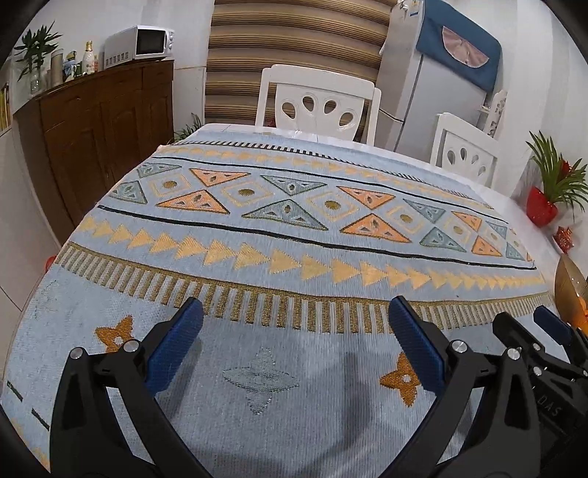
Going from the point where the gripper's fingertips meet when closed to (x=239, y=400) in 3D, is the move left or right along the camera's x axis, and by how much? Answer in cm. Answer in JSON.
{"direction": "left", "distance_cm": 3.1}

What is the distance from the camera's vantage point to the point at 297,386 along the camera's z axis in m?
0.115

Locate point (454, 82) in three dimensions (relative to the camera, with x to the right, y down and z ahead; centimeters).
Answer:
(82.8, -79.1, 74.6)

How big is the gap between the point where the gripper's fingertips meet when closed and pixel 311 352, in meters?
0.043

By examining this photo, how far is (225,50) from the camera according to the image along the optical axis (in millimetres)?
1213

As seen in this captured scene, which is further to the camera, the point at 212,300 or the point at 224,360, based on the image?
the point at 212,300

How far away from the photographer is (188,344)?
89 millimetres

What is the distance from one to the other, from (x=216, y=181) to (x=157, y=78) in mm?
1466

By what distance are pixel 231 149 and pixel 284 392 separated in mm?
330

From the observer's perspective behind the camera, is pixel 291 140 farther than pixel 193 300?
Yes

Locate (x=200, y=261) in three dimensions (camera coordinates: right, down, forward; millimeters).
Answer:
(-75, 21, 172)

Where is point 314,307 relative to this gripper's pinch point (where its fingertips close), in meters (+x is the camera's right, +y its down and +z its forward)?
(0.015, 0.018, 0.030)

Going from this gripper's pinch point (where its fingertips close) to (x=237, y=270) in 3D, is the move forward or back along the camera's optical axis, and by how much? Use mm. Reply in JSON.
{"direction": "forward", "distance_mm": 42}

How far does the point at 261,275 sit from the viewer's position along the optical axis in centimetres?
17.4

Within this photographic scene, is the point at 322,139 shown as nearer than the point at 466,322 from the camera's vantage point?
No

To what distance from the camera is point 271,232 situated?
21.1 cm

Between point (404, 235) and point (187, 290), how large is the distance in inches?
9.00

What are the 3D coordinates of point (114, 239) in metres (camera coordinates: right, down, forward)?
(-0.172, 0.003, 0.168)

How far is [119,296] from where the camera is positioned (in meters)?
0.131

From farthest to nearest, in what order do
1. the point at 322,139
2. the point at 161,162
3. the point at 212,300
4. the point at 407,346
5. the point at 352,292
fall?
the point at 322,139 > the point at 161,162 > the point at 352,292 > the point at 212,300 > the point at 407,346

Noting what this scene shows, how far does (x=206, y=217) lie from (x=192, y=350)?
0.131 meters

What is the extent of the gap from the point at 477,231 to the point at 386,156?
0.921 ft

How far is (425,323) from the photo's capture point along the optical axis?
8.0 cm

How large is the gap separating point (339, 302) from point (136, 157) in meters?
1.504

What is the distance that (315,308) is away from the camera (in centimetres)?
16.0

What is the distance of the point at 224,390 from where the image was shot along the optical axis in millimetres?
106

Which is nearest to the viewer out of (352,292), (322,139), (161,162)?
(352,292)
